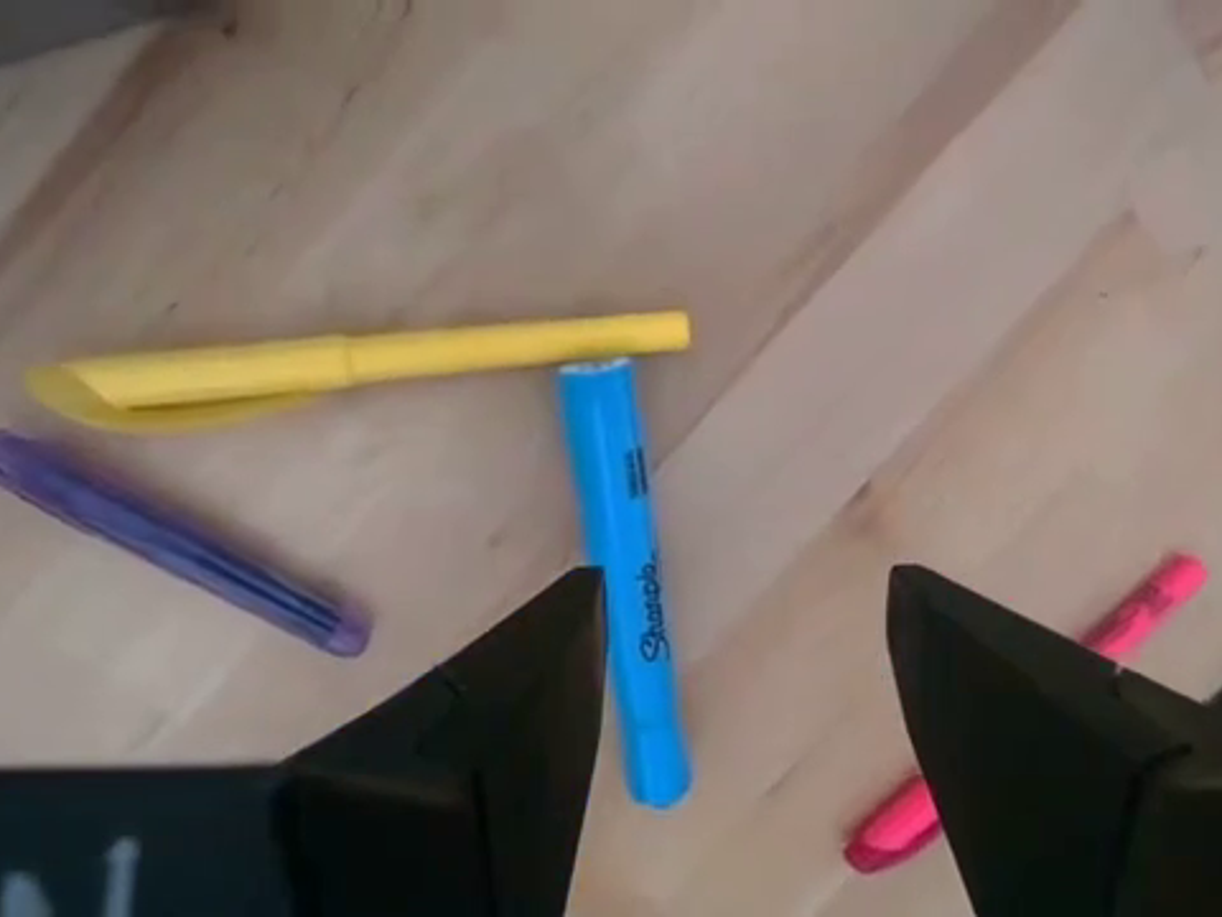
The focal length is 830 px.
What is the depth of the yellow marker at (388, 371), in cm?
17.8
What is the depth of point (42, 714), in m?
0.19
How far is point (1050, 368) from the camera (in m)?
0.22
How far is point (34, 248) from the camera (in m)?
0.17
